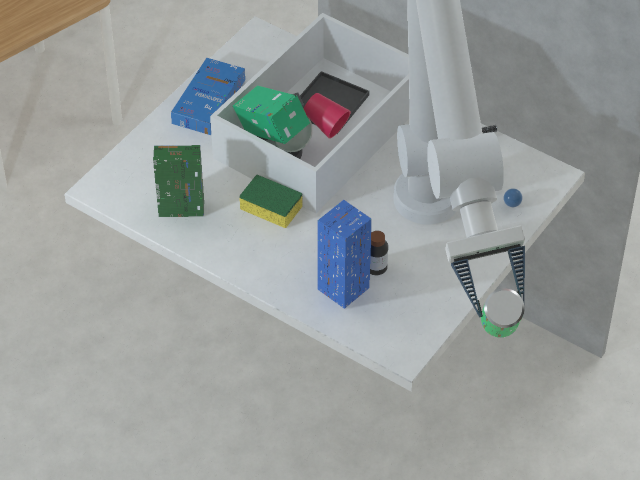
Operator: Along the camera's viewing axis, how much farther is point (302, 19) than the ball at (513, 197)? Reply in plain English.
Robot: Estimated 1.71 meters.
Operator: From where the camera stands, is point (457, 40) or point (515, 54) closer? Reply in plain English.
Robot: It's point (457, 40).
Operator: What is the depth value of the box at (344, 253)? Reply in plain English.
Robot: 3.34 meters or so.
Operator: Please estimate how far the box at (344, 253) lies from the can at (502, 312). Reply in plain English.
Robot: Roughly 0.43 meters.
